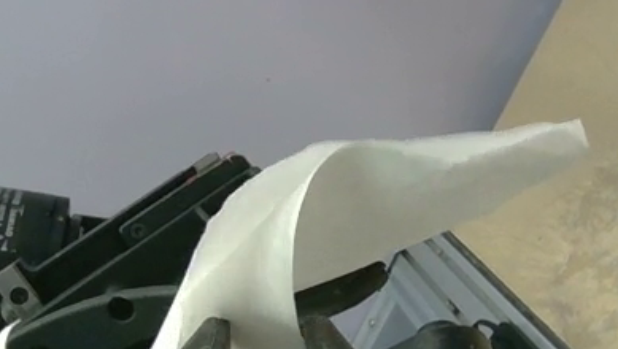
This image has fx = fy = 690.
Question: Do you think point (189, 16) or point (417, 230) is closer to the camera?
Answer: Going with point (417, 230).

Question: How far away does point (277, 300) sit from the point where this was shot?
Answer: 0.152 m, roughly.

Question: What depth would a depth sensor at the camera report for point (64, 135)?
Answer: Approximately 0.619 m.

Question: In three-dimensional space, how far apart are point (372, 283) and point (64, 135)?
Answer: Roughly 0.509 m.

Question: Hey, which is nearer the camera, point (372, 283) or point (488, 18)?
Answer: Going with point (372, 283).

